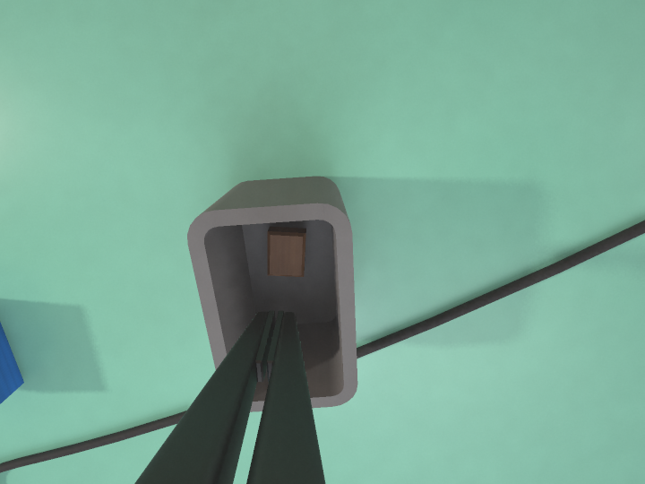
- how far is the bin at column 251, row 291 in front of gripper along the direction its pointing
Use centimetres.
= 7.2
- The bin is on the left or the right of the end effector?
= left
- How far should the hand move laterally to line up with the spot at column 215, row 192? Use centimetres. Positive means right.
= -4.3
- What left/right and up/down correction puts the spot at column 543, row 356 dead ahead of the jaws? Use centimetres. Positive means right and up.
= 16.0, -8.7
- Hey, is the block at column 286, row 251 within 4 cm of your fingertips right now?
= Nope.
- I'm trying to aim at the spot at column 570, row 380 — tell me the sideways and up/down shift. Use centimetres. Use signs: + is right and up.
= 18.3, -10.7
